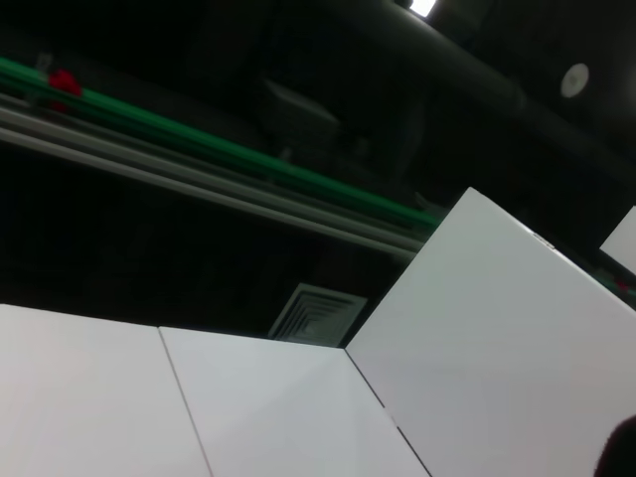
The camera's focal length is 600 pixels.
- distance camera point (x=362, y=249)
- The camera is 2536 mm from point (x=362, y=249).
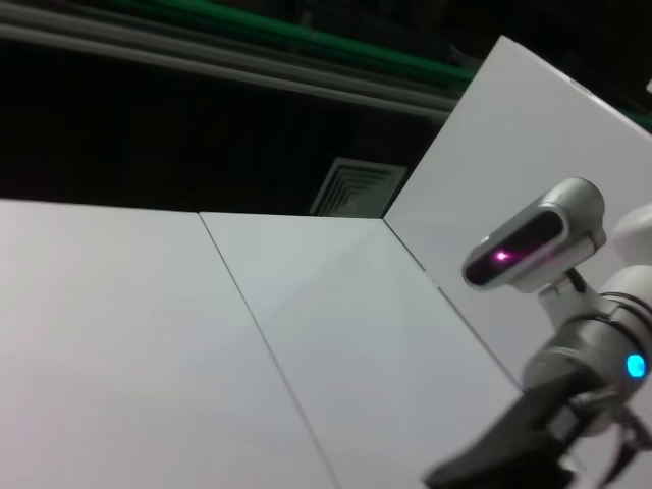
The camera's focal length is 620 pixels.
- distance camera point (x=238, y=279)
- The camera is 856 mm from point (x=238, y=279).
